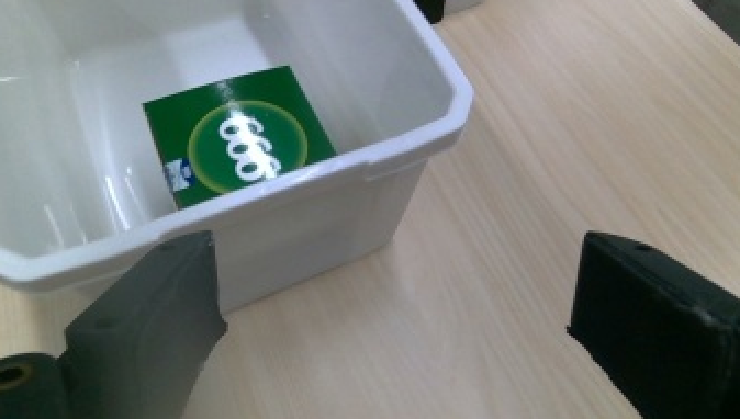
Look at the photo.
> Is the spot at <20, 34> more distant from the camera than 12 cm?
Yes.
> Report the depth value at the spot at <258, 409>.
The depth is 24.9 cm.
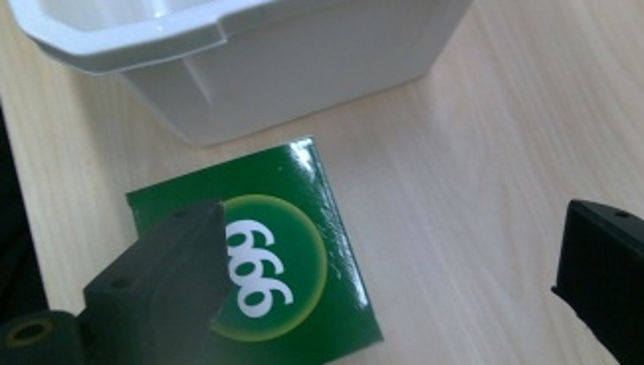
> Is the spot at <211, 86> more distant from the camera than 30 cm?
No.
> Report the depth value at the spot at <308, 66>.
The depth is 19.4 cm.
